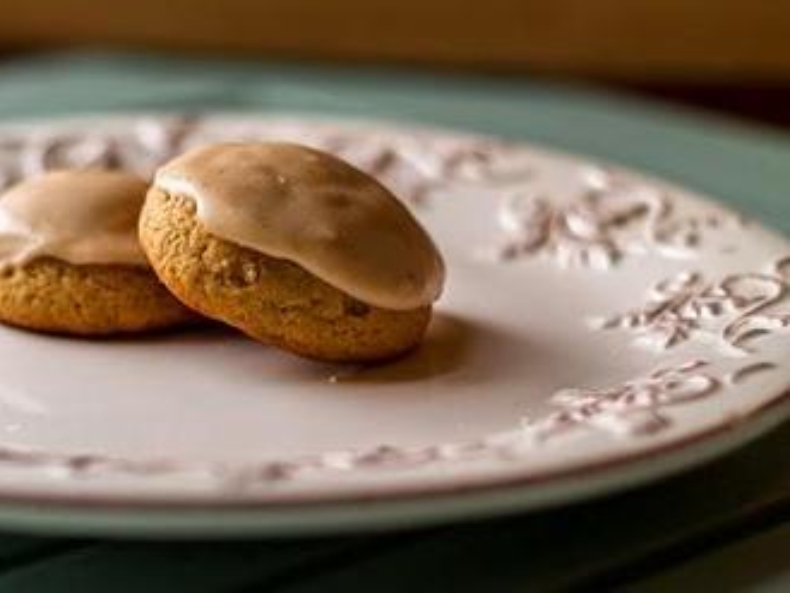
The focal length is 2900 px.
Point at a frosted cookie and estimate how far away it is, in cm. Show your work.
Location: (291, 250)
Opposite edges: (147, 195), (431, 303)
Size in the image = sqrt((431 - 147)^2 + (303 - 195)^2) = 304 px
True size ≈ 6.3 cm
Depth = focal length * true size / size in the image = 2900 * 6.3 / 304 = 60.1 cm
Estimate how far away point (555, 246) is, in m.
0.698
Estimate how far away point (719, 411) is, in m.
0.550
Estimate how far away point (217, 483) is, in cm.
51.6
